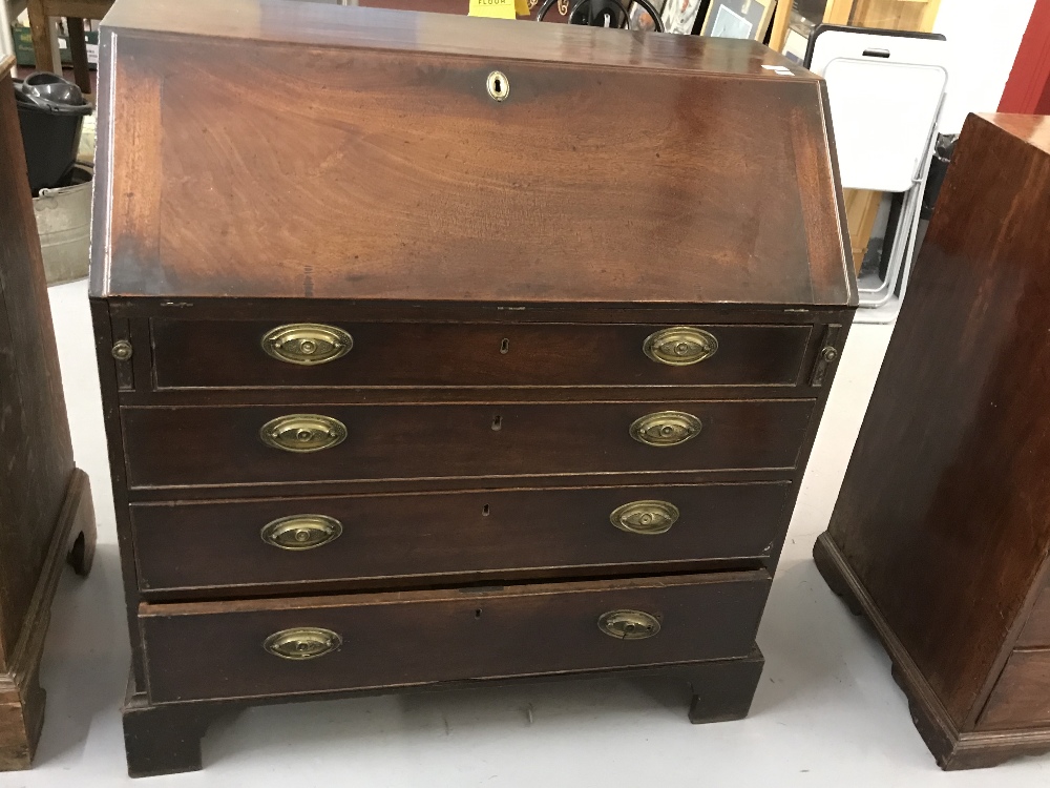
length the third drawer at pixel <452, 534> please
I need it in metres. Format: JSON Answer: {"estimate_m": 0.85}
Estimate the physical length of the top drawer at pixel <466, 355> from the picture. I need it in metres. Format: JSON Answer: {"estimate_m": 0.78}
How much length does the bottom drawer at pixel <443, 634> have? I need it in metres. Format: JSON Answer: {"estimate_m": 0.84}
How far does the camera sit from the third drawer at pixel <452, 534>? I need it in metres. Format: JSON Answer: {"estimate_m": 1.88}
